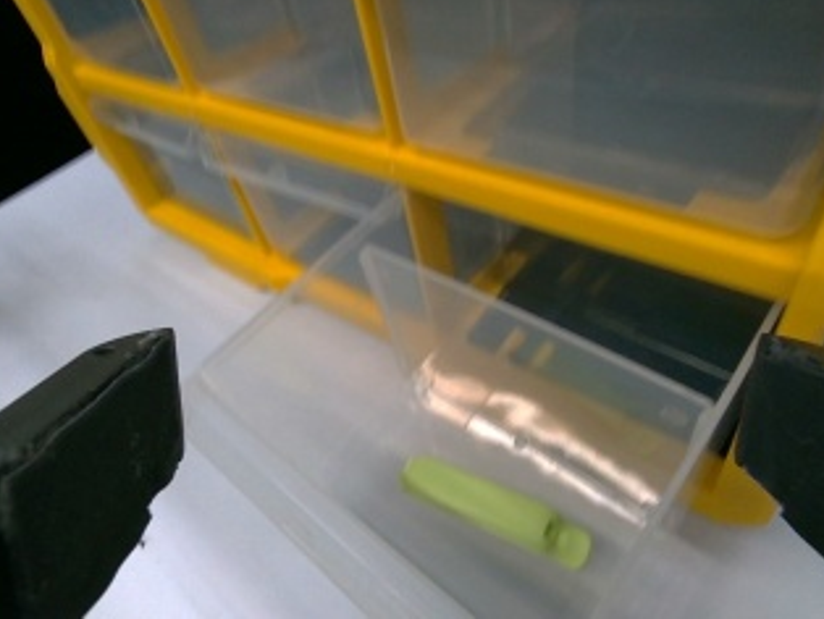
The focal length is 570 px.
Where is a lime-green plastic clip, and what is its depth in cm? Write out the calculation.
Location: (507, 512)
Edge pixels: (405, 467), (589, 551)
Size in the image = √((589 − 405)² + (551 − 467)²) = 202 px
True size ≈ 6.5 cm
Depth = focal length × true size / size in the image = 570 × 6.5 / 202 = 18.3 cm
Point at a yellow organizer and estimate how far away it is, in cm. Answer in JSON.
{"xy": [473, 98], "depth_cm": 15.4}
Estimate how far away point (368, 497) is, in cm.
23.3
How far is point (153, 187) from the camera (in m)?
0.381
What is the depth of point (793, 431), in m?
0.078
